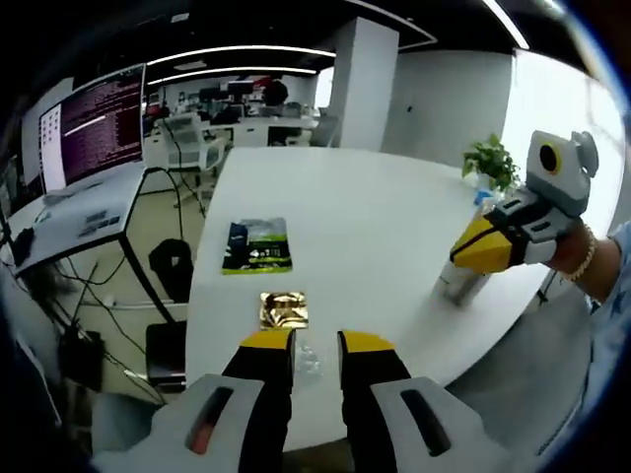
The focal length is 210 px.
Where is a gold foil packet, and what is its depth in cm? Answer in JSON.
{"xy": [283, 309], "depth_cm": 27.0}
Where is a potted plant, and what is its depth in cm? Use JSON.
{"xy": [489, 158], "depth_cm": 80.7}
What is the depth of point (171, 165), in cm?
152.0
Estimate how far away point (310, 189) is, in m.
0.60
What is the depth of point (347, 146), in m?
2.82
